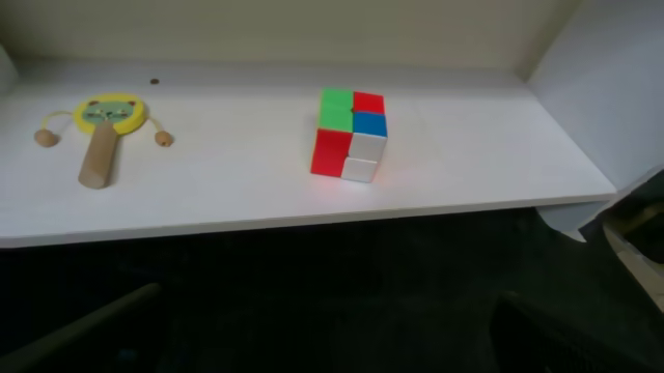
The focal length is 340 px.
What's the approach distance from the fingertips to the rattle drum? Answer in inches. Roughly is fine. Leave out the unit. 7
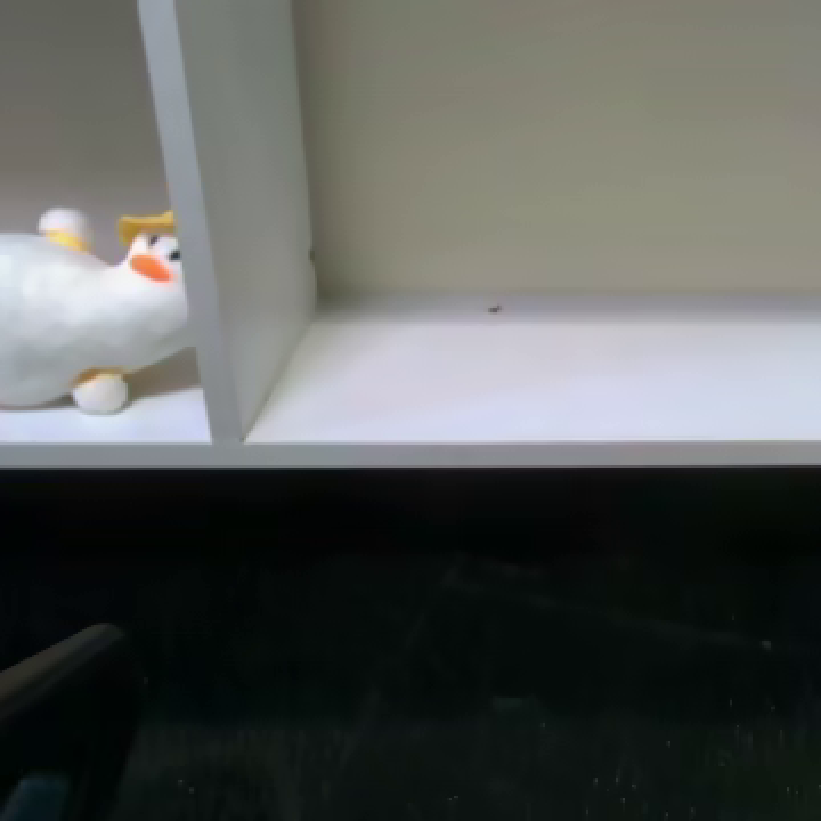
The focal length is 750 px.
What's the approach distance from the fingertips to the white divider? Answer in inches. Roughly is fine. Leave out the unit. 10
